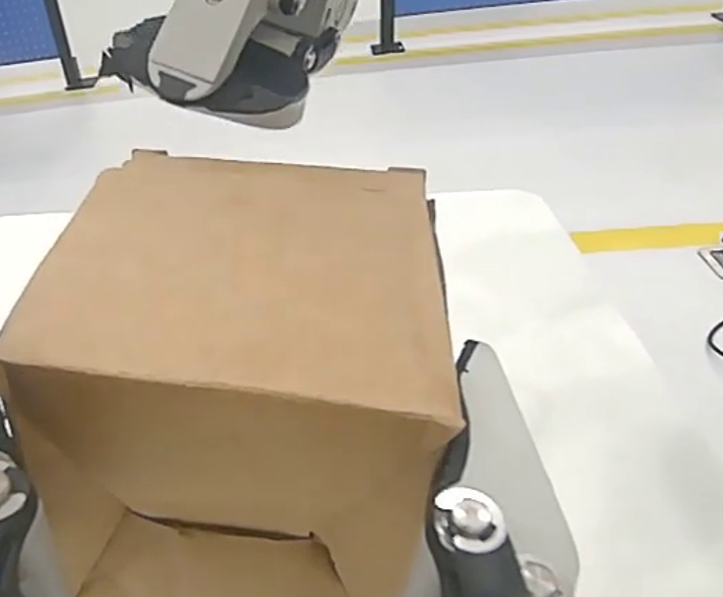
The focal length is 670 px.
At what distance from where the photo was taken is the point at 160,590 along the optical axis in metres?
0.124

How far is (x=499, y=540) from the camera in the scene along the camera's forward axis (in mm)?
88

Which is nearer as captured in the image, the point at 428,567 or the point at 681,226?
the point at 428,567

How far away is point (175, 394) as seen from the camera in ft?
0.325

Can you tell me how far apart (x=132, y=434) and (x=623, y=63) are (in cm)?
302.1

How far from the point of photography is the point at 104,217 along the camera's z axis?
136 millimetres

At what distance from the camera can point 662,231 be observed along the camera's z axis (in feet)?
5.969

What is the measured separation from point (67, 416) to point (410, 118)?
2.477 meters

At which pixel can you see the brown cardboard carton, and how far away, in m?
(235, 277), 0.124 m

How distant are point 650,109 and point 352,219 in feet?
8.347

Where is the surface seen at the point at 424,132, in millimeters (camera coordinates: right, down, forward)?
(207, -556, 2374)

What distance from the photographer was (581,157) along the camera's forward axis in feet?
7.123

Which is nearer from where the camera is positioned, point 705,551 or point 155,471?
point 155,471

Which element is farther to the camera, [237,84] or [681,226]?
[681,226]

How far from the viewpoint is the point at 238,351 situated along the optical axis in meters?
0.106

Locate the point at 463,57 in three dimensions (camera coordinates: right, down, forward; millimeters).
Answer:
(418, -1005, 2985)

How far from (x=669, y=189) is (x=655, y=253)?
0.335 metres

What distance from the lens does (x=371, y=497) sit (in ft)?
0.365
